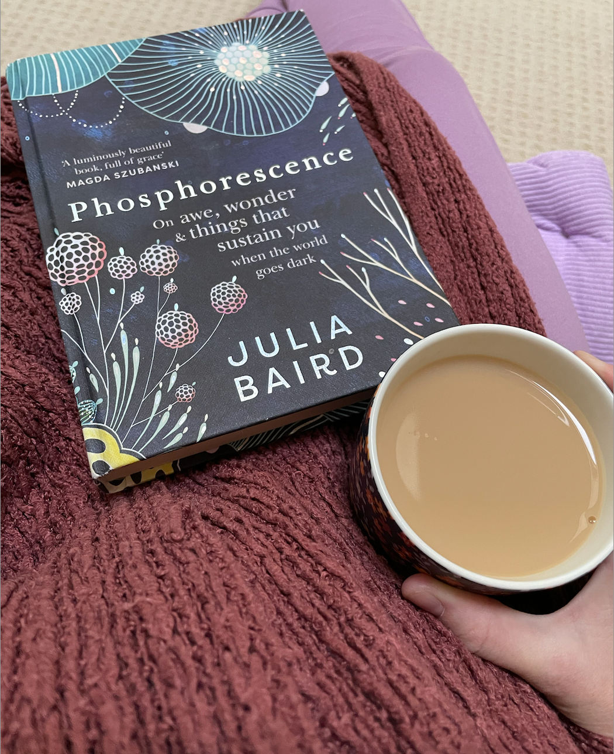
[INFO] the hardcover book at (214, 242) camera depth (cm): 30.6
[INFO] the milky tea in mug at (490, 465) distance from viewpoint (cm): 24.5
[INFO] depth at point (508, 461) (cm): 24.6
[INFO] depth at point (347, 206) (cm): 32.0
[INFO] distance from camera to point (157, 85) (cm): 34.1
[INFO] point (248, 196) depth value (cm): 31.8
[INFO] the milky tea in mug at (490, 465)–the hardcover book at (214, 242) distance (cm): 14.9
